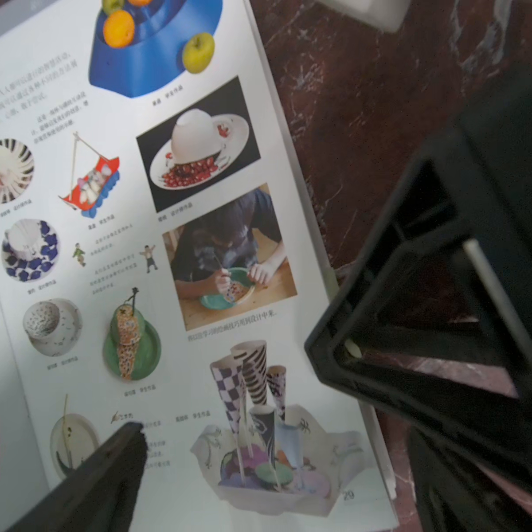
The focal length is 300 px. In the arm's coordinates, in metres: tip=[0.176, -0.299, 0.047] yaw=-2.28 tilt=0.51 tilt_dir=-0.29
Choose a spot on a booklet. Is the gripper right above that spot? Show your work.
Booklet: at (88, 263)
Going straight down, the gripper lands at: (293, 386)
Offset right in the picture ≈ -0.107 m
Offset up in the picture ≈ 0.051 m
Picture right, in the arm's axes = (cos(yaw), sin(yaw)) = (cos(-2.28), sin(-2.28)) = (-0.651, -0.759)
Picture up, in the arm's axes = (-sin(yaw), cos(yaw)) = (0.759, -0.651)
Move = offset right × picture right + offset up × picture up = -0.107 × (-0.651, -0.759) + 0.051 × (0.759, -0.651) = (0.108, 0.048) m
Goal = tip + move = (0.176, -0.299) + (0.108, 0.048) = (0.284, -0.251) m
Distance to move = √(0.108² + 0.048²) = 0.118 m
Lined up (within 0.02 m)? 0.118 ≥ 0.02, so no
